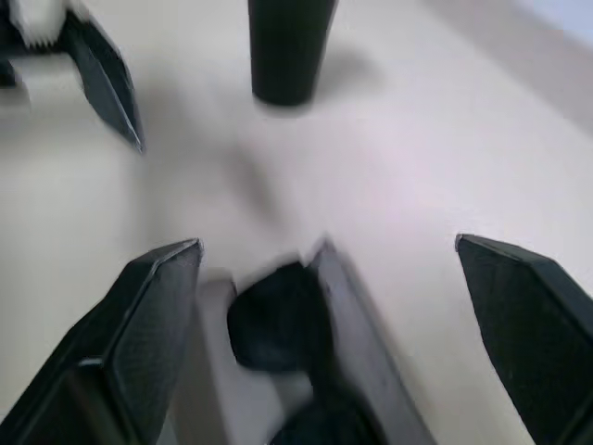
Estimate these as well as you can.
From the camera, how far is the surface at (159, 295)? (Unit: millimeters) I'd estimate 73 millimeters.
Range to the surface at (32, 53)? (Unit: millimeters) Its depth is about 164 millimeters.
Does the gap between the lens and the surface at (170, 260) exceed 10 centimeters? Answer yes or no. No.
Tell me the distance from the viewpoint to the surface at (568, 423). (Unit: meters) Looks like 0.061 meters.
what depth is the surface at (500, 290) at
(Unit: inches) Close to 3.2 inches.
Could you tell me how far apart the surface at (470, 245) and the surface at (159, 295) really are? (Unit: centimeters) 7.7 centimeters or so.
